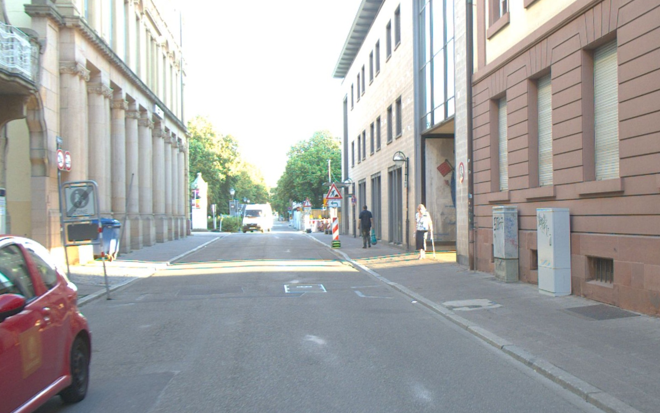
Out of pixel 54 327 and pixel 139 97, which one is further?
pixel 139 97

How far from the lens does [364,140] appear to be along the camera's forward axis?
4369cm

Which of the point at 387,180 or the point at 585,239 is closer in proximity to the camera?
the point at 585,239

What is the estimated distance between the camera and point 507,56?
16.2 m

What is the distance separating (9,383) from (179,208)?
1822 inches

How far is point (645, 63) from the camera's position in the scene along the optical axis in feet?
32.8

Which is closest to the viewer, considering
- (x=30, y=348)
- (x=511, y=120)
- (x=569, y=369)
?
(x=30, y=348)

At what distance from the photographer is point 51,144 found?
22.7 m

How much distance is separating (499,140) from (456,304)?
254 inches

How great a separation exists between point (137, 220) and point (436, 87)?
1566 centimetres

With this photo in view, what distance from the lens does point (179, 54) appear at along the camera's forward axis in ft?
168

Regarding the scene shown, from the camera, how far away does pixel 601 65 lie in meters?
12.1

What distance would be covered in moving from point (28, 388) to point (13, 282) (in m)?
1.02

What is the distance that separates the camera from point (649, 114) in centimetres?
1017

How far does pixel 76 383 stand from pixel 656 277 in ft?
24.6

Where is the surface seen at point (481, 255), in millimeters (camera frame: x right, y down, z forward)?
(3808, 1173, 18433)

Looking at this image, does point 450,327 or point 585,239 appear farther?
point 585,239

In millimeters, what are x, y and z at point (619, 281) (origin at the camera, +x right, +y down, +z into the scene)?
(4369, 1073, 10952)

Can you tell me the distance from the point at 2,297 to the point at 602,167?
9902 mm

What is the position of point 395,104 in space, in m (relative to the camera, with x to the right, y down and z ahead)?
(2.83, -4.17, 31.77)

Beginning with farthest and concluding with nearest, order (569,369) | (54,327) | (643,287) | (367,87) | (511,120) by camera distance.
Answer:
(367,87) > (511,120) > (643,287) > (569,369) > (54,327)

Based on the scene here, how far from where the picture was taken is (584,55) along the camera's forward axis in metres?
12.4

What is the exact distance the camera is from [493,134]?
17.8 m
